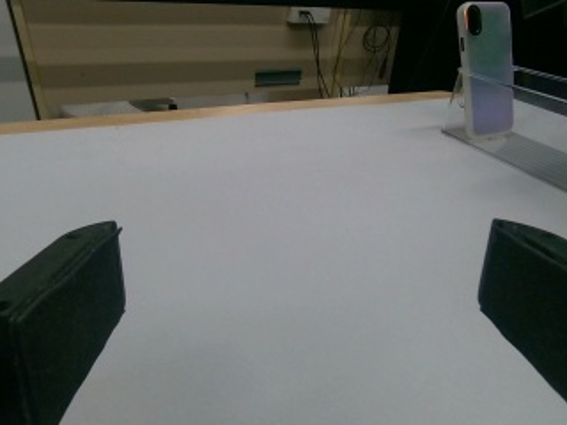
Give me the range from the camera to the tray near (557, 163). around 377 mm
Work out which of the case near (488, 66) and the surface at (36, 36) is closer to the camera. the case near (488, 66)
What's the depth of the surface at (169, 215) in this frame? around 271 mm
Which is at less depth: the surface at (410, 172) or the surface at (215, 185)? the surface at (215, 185)
Find the depth of the surface at (241, 250). around 245 mm
Tell me the distance between the camera and the surface at (41, 323). around 60 mm
